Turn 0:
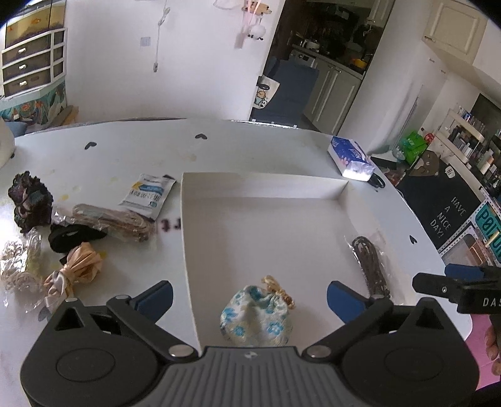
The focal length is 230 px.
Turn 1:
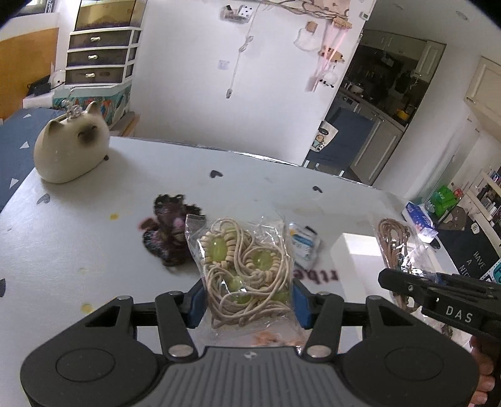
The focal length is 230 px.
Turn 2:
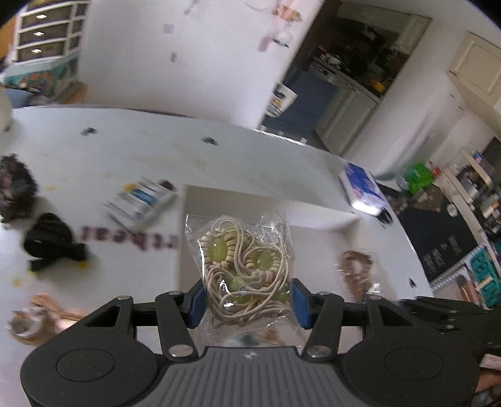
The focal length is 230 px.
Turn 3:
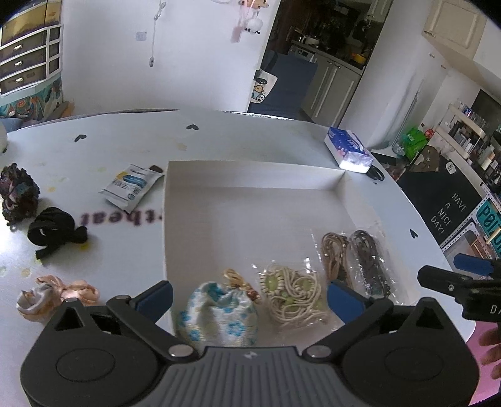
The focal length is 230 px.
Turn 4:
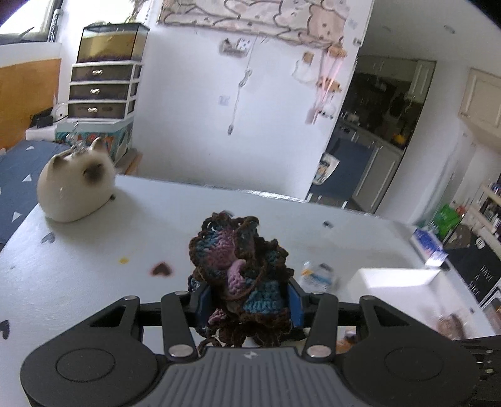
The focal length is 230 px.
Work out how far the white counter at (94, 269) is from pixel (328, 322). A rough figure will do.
That's roughly 328 millimetres.
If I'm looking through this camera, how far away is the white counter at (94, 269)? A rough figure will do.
The camera is 282 millimetres from the white counter at (94, 269).
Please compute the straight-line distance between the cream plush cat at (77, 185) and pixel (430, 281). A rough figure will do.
About 795 millimetres.
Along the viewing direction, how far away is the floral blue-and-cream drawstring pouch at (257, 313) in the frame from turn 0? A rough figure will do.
About 225 millimetres.
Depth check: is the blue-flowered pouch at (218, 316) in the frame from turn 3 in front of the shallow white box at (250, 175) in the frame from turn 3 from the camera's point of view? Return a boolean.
True
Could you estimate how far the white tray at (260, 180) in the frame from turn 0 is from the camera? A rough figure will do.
376 millimetres.
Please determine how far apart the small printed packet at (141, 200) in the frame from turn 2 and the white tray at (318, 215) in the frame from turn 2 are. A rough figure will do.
Roughly 278 millimetres.
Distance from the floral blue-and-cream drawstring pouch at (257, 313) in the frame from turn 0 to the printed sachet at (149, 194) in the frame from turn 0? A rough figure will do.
242 millimetres or so.
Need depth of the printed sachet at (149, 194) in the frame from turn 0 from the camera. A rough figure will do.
The depth is 337 millimetres.
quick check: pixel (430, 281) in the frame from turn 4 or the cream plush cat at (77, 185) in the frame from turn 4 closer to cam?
The nearer one is the cream plush cat at (77, 185) in the frame from turn 4.
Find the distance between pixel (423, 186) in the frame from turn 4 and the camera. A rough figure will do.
The depth is 1601 millimetres.
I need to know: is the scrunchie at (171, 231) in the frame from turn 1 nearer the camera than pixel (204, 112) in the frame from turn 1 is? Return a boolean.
True
